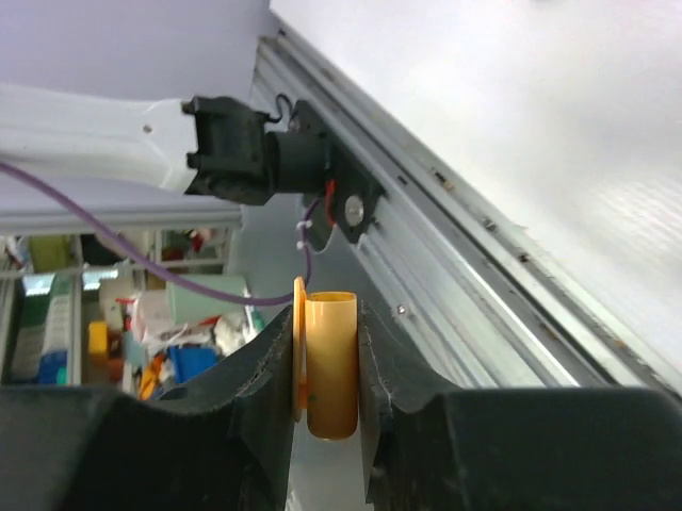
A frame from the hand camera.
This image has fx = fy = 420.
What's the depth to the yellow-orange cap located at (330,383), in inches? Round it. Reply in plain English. Along the camera's viewing axis, the yellow-orange cap located at (330,383) is 4in out.
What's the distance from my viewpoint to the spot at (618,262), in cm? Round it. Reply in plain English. The estimated depth of the spot at (618,262) from the camera is 19cm.
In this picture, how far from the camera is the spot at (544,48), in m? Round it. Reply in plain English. The spot at (544,48) is at a depth of 0.22m.
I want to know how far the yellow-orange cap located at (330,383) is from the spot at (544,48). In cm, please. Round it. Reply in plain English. The yellow-orange cap located at (330,383) and the spot at (544,48) are 21cm apart.
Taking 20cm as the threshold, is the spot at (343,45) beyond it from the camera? yes
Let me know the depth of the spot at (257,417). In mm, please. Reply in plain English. The camera sees the spot at (257,417) at a depth of 79mm.
